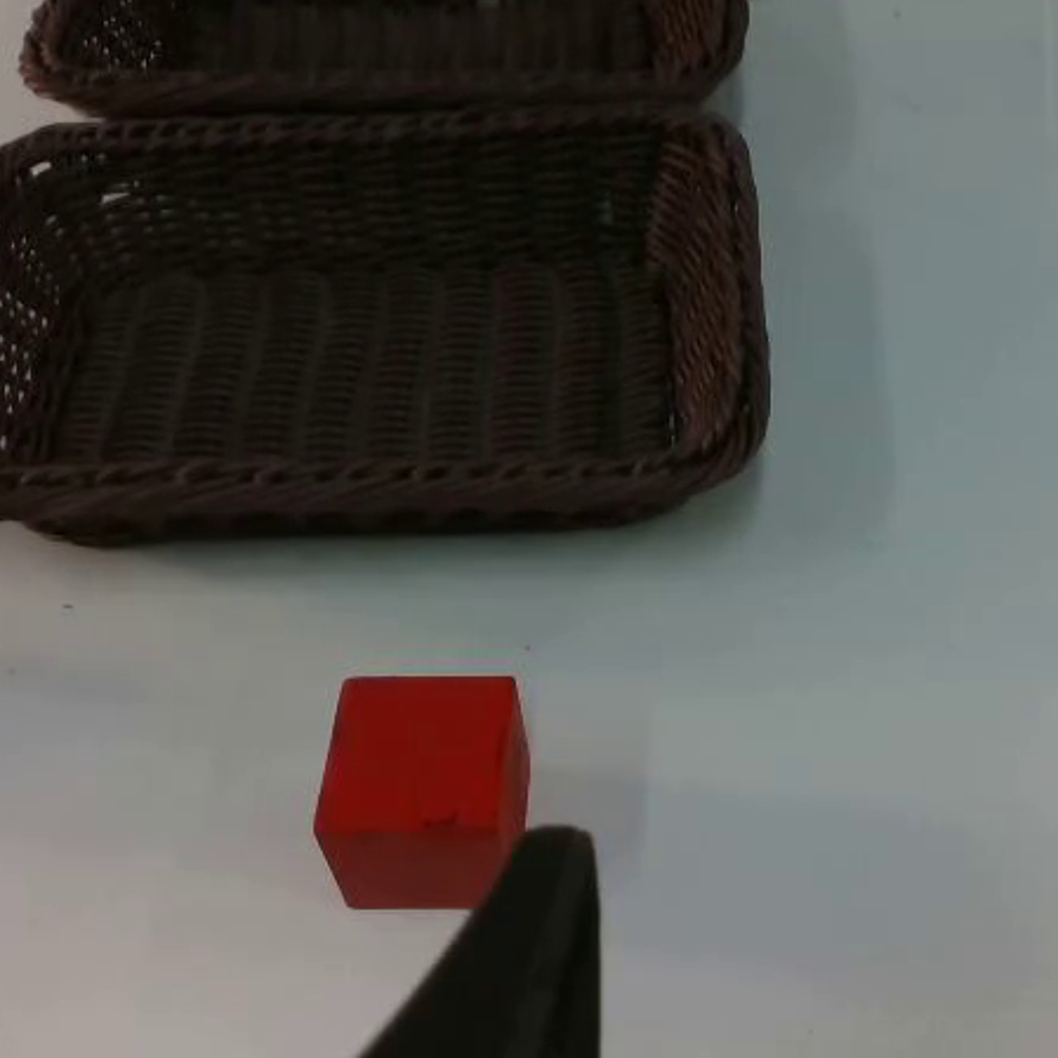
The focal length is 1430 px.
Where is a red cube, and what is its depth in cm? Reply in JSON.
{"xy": [420, 785], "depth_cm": 38.3}
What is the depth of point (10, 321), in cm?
52.7
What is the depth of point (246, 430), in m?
0.515
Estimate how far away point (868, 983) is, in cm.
39.1
